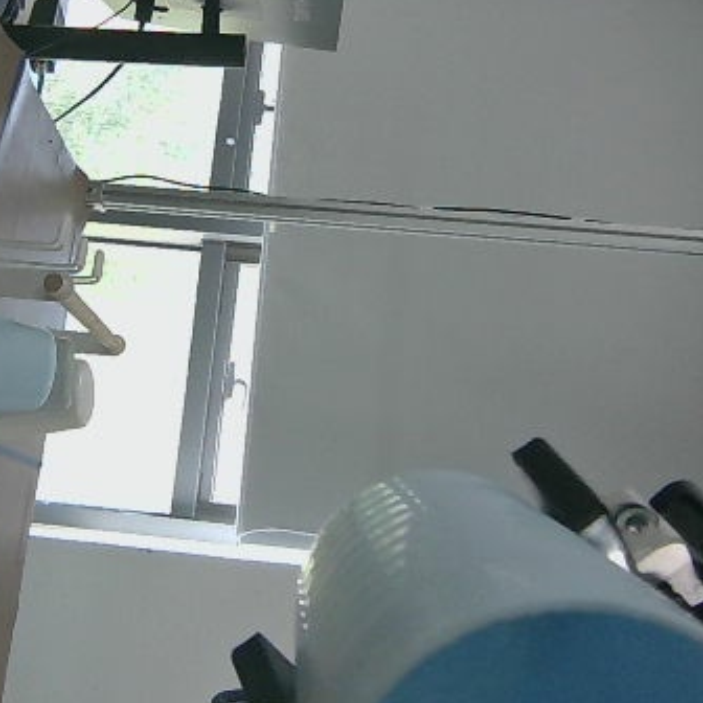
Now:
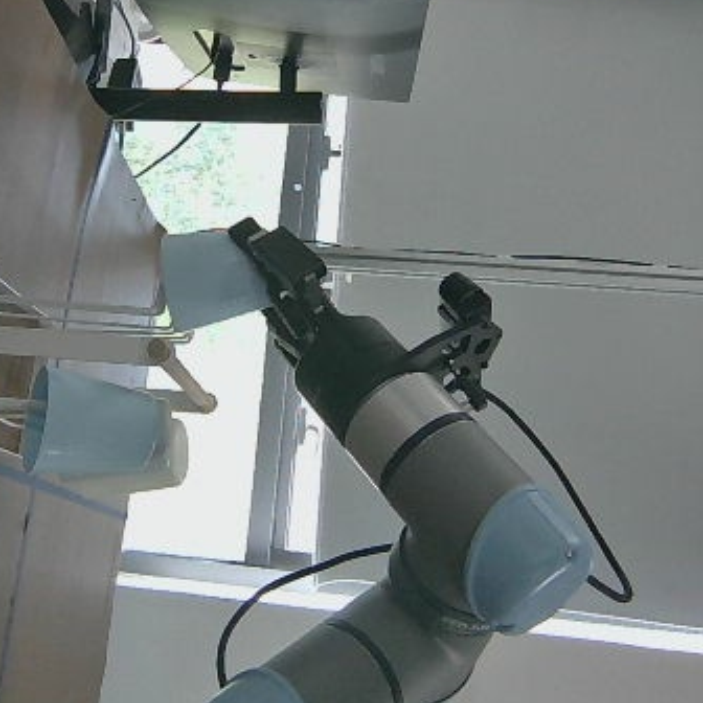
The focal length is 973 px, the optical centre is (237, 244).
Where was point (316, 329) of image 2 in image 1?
moved
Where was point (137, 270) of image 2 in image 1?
[53, 212]
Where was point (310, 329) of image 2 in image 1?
moved
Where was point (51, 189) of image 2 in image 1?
out of view
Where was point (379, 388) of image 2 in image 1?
moved
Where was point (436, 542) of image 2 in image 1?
moved
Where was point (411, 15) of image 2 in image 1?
out of view
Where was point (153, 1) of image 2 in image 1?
out of view
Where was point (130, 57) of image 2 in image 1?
out of view
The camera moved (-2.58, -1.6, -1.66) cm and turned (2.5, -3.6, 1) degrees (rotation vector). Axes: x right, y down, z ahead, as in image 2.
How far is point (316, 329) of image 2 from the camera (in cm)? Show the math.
Same point in image 1: it moved, so can't triangulate
Depth by eye ≈ 60.7 cm
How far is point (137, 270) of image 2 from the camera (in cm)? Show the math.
Same point in image 1: (53, 212)
Lens distortion: small
Corrected for the turn = (53, 212) rotated by (-2.5, 3.6, -1) degrees = (116, 257)
Parallax in x = 116 − 137 = -21 px
Pixels from centre = 116 − 237 = -121 px
Depth = (focal length × move right − pixels from centre × move ahead) ÷ parallax = (973 × (-2.58) − (-121) × (-1.66)) ÷ (-21) = (-2510.34 − 200.86) ÷ (-21) = -2711.2 ÷ (-21) = 129.1 cm
